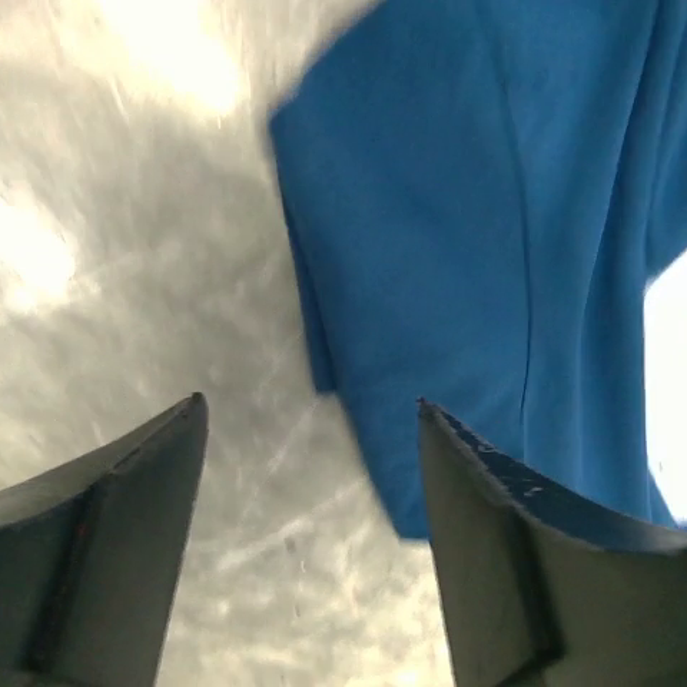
The forward offset of the navy cloth at (498, 163) from the gripper's fingertips along the approach axis is 4.1 inches.
With the gripper as reference, the navy cloth at (498, 163) sits to the right.
